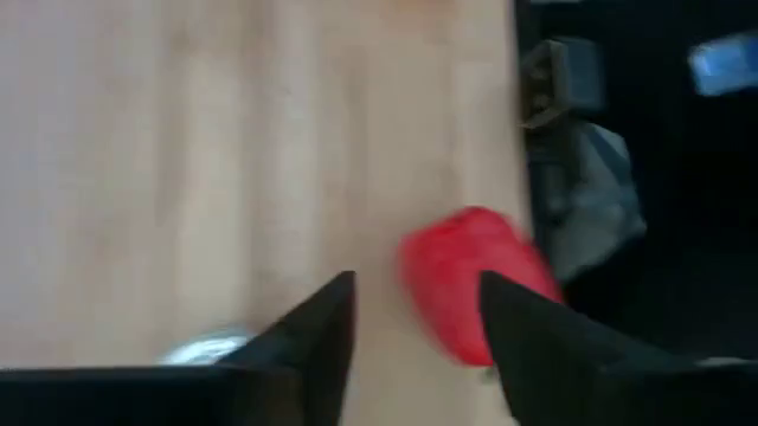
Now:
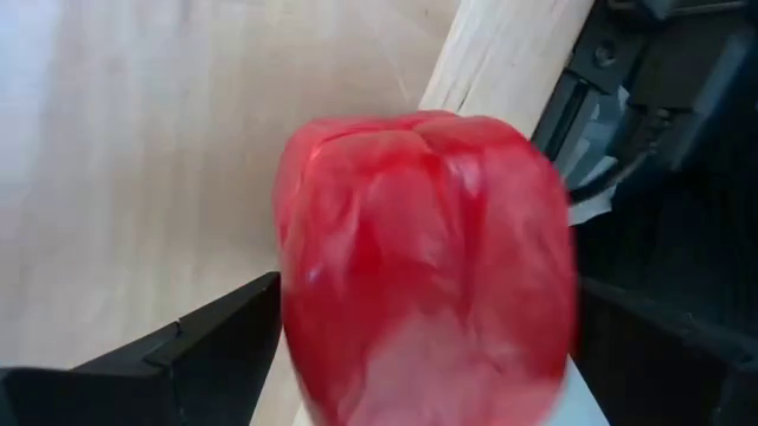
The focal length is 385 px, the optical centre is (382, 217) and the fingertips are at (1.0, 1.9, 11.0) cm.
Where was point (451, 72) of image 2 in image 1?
[473, 190]
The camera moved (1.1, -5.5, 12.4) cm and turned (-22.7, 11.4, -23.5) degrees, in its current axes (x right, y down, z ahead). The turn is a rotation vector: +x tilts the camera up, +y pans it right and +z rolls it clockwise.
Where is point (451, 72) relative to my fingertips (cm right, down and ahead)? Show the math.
Match in image 1: (473, 190)
Lens distortion: small, but there's too little parallax to triangulate reliably
Depth ≈ 14.8 cm
Right of the camera = (x - centre x) × depth / focal length = (451 - 382) × 14.8 / 385 = 2.7 cm
Down from the camera = (y - centre y) × depth / focal length = (72 - 217) × 14.8 / 385 = -5.6 cm
Offset = (right, down, depth) - fingertips = (2.7, -5.6, 14.8) - (1.0, 1.9, 11.0) = (1.7, -7.5, 3.8) cm
Between the fingers? no
